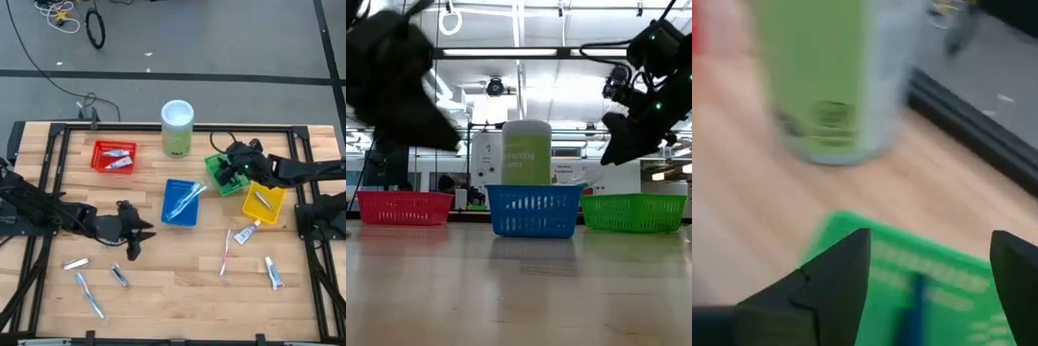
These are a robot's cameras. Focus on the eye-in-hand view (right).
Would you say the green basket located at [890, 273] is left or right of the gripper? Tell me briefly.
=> Left, I think.
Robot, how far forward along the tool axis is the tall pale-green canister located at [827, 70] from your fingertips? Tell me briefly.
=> About 11.2 cm.
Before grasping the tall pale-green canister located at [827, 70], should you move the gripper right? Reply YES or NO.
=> NO.
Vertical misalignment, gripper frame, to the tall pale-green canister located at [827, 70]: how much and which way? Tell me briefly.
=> 5.0 cm up in the tool frame.
